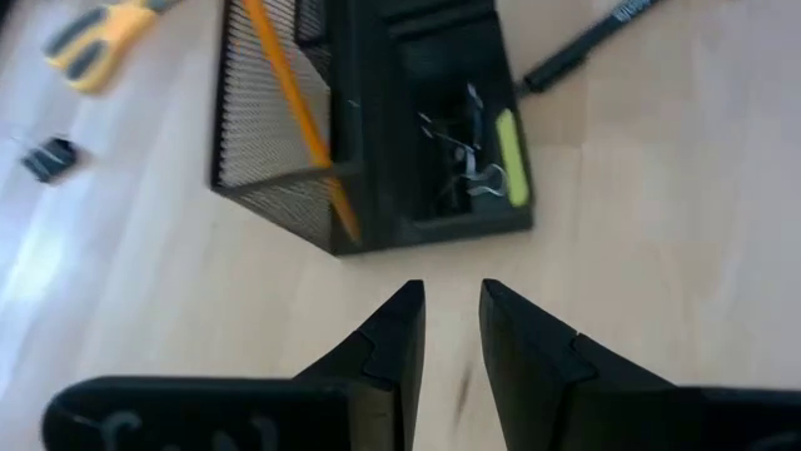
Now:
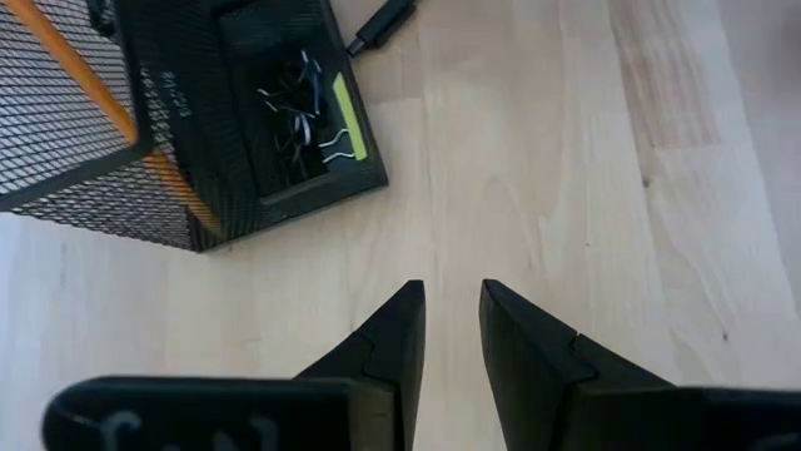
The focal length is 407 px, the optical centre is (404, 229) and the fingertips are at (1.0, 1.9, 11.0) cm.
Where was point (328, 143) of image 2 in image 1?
[477, 177]
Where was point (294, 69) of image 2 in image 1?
[464, 101]
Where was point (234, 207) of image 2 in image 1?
[377, 220]
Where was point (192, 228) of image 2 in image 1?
[333, 229]
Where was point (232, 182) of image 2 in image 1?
[381, 198]
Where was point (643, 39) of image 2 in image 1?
out of view
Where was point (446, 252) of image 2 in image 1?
[582, 306]
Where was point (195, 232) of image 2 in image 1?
[335, 234]
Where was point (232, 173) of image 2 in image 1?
[383, 190]
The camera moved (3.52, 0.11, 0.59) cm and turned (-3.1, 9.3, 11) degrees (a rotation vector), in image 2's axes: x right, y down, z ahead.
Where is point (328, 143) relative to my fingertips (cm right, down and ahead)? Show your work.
Match in image 1: (477, 177)
Lens distortion: small
Corrected for the turn = (477, 177) rotated by (3.1, -9.3, -11) degrees = (398, 149)
Shift in x = 398 - 328 = 70 px
Pixels from centre = 398 - 404 = -6 px
Depth = (focal length * move right - pixels from centre * move ahead) / shift = (407 * 3.52 - (-6) * 0.59) / 70 = (1432.64 - (-3.54)) / 70 = 1436.18 / 70 = 20.5 cm
Right of the camera = (x - centre x) * depth / focal length = (328 - 404) * 20.5 / 407 = -3.8 cm
Down from the camera = (y - centre y) * depth / focal length = (143 - 229) * 20.5 / 407 = -4.3 cm
Offset = (right, down, depth) - fingertips = (-3.8, -4.3, 20.5) - (1.0, 1.9, 11.0) = (-4.8, -6.2, 9.5) cm
If I closed now, would that point be between the fingertips? no
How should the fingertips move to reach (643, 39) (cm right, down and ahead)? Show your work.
Match in image 1: out of view, so can't triangulate
Estimated depth ~ 19.3 cm
Right of the camera ~ 11.5 cm
Down from the camera ~ -9.2 cm
Offset = (right, down, depth) - fingertips = (11.5, -9.2, 19.3) - (1.0, 1.9, 11.0) = (10.5, -11.1, 8.3) cm
If I closed now, would that point be between the fingertips? no
